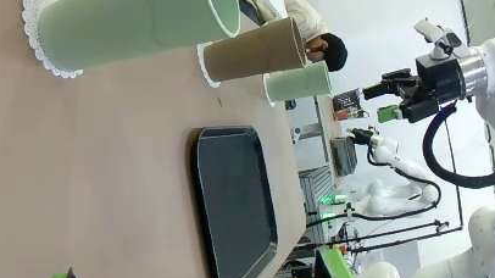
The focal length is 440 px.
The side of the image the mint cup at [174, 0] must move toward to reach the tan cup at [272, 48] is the right.
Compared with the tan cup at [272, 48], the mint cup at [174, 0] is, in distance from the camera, closer.
